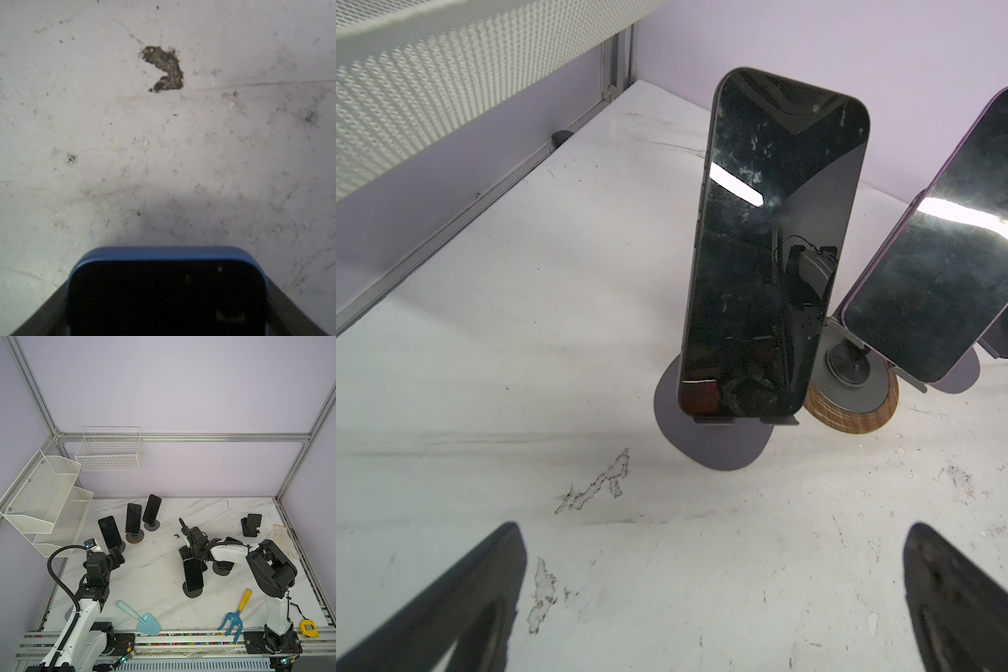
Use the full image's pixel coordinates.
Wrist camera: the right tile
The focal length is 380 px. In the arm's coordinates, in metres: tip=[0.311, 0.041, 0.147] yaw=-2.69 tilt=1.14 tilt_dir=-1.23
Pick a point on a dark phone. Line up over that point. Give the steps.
Dark phone: at (765, 244)
Where the gripper would land: (652, 598)
Offset right in the picture ≈ 0.024 m
Offset up in the picture ≈ 0.116 m
Picture right, in the arm's axes = (cos(yaw), sin(yaw)) = (cos(-2.69), sin(-2.69)) = (-0.900, -0.436)
Picture up, in the arm's axes = (-sin(yaw), cos(yaw)) = (0.436, -0.900)
Move = offset right * picture right + offset up * picture up = 0.024 * (-0.900, -0.436) + 0.116 * (0.436, -0.900) = (0.029, -0.115) m
New position = tip + move = (0.311, 0.041) + (0.029, -0.115) = (0.340, -0.074) m
Length of the move = sqrt(0.029^2 + (-0.115)^2) = 0.119 m
Already lined up (within 0.02 m)? 0.119 >= 0.02, so no
